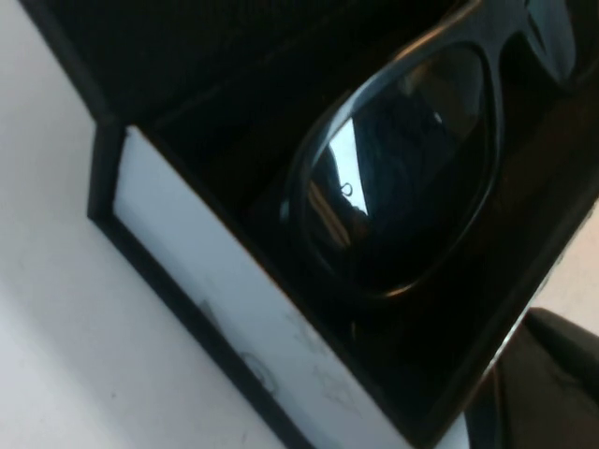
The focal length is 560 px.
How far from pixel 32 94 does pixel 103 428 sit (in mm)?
88

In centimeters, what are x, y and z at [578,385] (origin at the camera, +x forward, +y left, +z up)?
(8.3, -4.1, -2.3)

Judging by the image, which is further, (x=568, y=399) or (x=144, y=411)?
(x=144, y=411)

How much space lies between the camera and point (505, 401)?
0.261 feet

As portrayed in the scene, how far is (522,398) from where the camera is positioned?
3.13 inches

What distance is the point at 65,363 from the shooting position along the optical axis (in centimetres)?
13.1

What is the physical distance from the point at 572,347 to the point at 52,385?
107 millimetres

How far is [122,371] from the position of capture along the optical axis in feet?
0.441

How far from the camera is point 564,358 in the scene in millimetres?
90

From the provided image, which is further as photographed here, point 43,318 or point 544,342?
point 43,318

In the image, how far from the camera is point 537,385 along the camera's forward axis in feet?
0.271

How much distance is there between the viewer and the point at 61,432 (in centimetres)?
12.6

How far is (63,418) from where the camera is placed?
127 millimetres

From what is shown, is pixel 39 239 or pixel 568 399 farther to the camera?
pixel 39 239

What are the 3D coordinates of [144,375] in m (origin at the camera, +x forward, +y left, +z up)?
(0.136, 0.036, -0.034)

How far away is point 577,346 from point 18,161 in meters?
0.131

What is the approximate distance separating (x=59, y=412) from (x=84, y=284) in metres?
0.030

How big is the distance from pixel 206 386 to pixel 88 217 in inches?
2.04

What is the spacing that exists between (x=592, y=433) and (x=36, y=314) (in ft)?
0.377

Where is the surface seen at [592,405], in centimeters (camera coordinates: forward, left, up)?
(7.8, -4.1, -2.4)

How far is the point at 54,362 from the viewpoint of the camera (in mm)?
130
